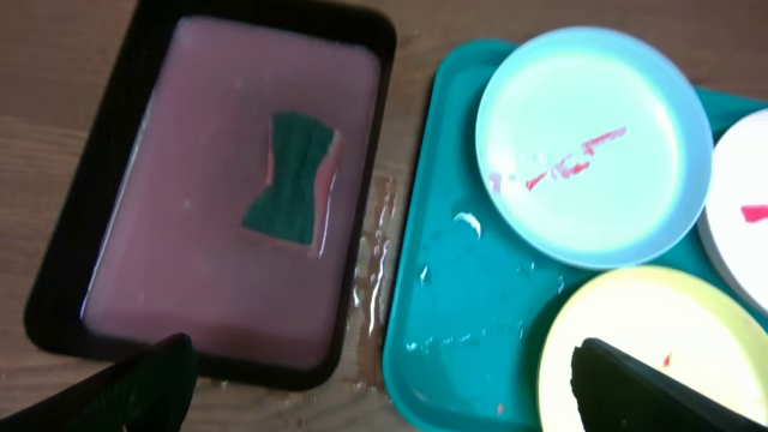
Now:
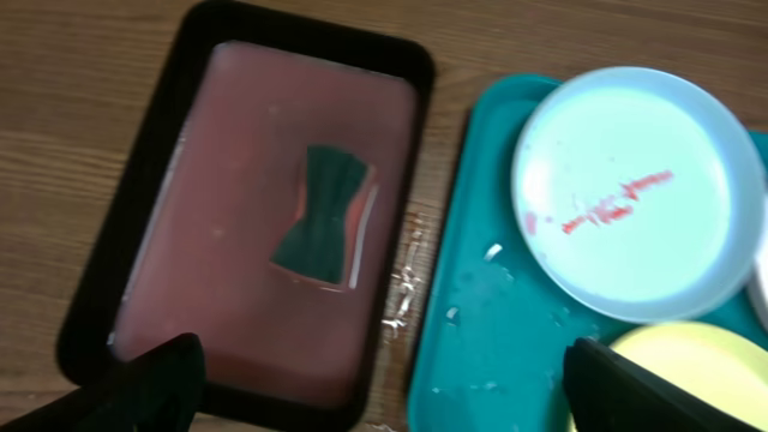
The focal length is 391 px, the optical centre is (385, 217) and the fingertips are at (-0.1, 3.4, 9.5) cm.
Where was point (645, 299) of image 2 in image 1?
[606, 247]
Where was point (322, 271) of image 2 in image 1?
[292, 232]
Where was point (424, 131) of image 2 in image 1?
[387, 97]
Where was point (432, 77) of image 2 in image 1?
[394, 45]
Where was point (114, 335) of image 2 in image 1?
[86, 309]
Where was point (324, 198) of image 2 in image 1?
[291, 163]
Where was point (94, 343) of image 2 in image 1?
[65, 318]
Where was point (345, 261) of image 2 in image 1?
[314, 222]
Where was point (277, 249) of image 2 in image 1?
[247, 214]
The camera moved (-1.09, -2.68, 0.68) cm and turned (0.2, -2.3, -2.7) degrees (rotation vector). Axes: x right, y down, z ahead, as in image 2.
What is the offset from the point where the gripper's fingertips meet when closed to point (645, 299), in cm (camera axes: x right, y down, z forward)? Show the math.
In image 1: (606, 247)
Lens distortion: small
Corrected for the turn = (606, 247) rotated by (-0.2, 2.3, 2.7) degrees = (626, 260)
Parallax in y = 260 − 299 = -39 px
Pixels from centre = 260 − 217 = 43 px
Depth = (focal length × move down − pixels from centre × move ahead) ÷ parallax = (391 × (-2.68) − 43 × 0.68) ÷ (-39) = (-1047.88 − 29.24) ÷ (-39) = -1077.12 ÷ (-39) = 27.6 cm
Right of the camera ≈ 18.5 cm
Down from the camera ≈ 5.9 cm
From the fingertips = (right, down, depth) − fingertips = (18.5, 5.9, 27.6) − (-0.1, 3.4, 9.5) = (18.6, 2.5, 18.1) cm
Between the fingers? no
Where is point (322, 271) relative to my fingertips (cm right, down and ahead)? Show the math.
In image 1: (292, 232)
Lens distortion: small
Corrected for the turn = (292, 232) rotated by (-0.2, 2.3, 2.7) degrees = (308, 229)
Parallax in y = 229 − 271 = -42 px
Pixels from centre = 229 − 217 = 12 px
Depth = (focal length × move down − pixels from centre × move ahead) ÷ parallax = (391 × (-2.68) − 12 × 0.68) ÷ (-42) = (-1047.88 − 8.16) ÷ (-42) = -1056.04 ÷ (-42) = 25.1 cm
Right of the camera = (x − centre x) × depth ÷ focal length = (322 − 385) × 25.1 ÷ 391 = -4.0 cm
Down from the camera = (y − centre y) × depth ÷ focal length = (271 − 217) × 25.1 ÷ 391 = 3.5 cm
From the fingertips = (right, down, depth) − fingertips = (-4.0, 3.5, 25.1) − (-0.1, 3.4, 9.5) = (-3.9, 0.1, 15.6) cm
Between the fingers? no
